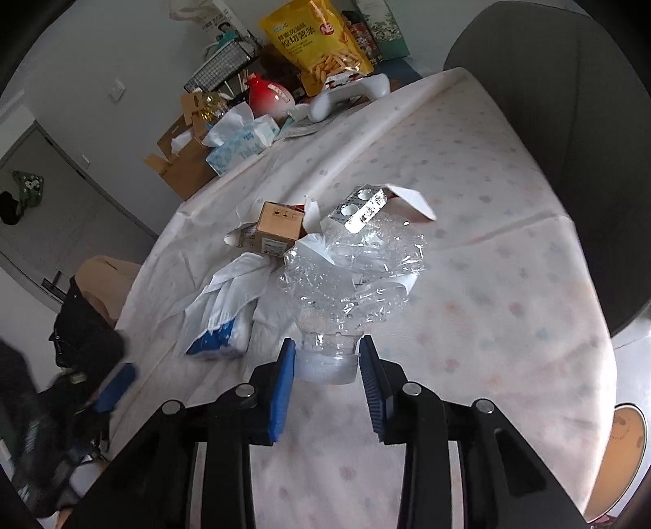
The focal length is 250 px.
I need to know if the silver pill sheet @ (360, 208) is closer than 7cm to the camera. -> no
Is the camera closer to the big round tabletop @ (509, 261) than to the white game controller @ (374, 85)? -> yes
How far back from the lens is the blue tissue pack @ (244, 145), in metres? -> 0.394m
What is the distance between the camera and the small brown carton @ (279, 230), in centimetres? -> 17.1cm
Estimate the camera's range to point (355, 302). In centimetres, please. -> 11.4cm
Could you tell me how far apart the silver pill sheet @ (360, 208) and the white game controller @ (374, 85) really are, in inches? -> 11.4in
